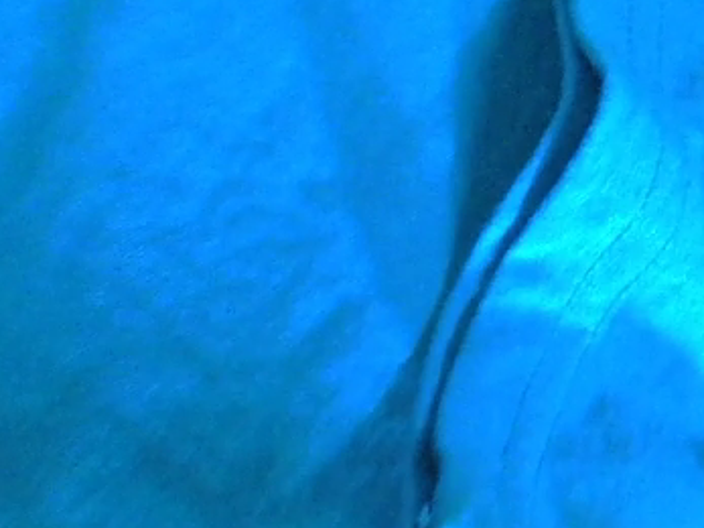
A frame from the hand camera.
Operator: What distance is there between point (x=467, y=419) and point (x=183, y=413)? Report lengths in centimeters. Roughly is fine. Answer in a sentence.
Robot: They're about 4 cm apart.
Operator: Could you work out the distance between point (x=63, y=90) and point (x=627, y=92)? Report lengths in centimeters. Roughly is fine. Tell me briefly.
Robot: Looks like 8 cm.
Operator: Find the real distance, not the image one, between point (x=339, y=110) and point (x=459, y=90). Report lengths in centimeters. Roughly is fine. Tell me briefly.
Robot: About 2 cm apart.
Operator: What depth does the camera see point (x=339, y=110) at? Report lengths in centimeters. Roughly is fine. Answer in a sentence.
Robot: Its depth is about 13 cm.
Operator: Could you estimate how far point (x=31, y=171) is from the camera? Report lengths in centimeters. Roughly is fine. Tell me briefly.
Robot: About 11 cm from the camera.
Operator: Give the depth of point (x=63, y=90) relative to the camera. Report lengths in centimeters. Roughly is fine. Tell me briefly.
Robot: About 12 cm.
